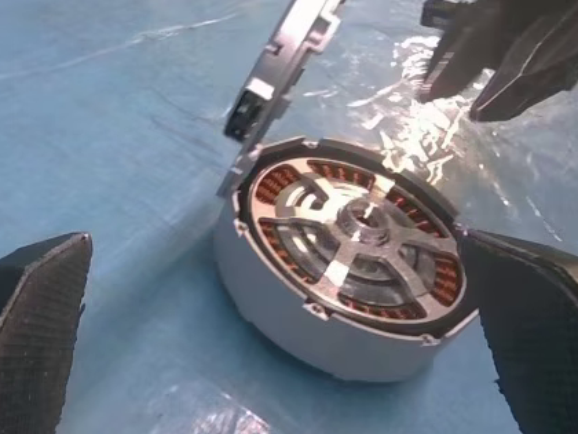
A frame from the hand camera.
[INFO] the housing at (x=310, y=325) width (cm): 7.8
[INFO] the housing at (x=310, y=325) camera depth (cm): 15.0
